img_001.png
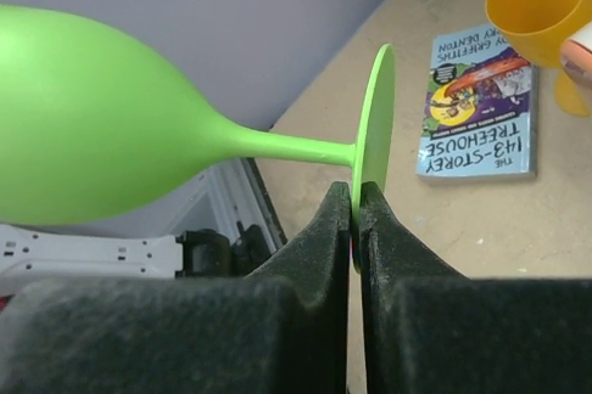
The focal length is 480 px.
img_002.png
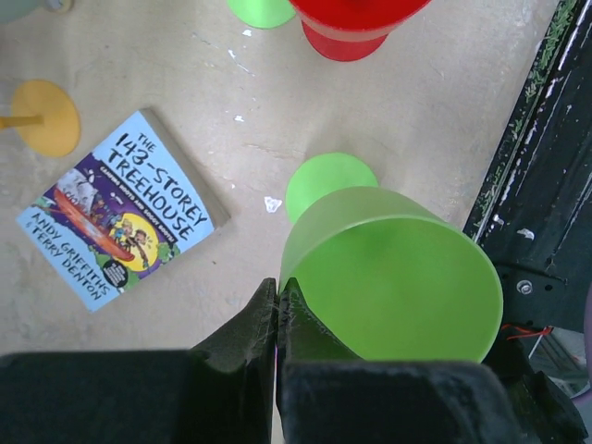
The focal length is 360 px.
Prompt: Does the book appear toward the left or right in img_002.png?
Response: left

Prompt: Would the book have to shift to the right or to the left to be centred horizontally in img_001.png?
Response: left

